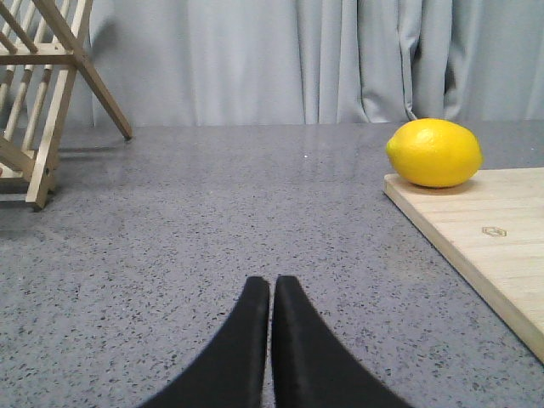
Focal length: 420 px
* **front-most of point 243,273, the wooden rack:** point 243,273
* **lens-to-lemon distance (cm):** 37
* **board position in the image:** 488,246
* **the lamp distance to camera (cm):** Lamp not visible
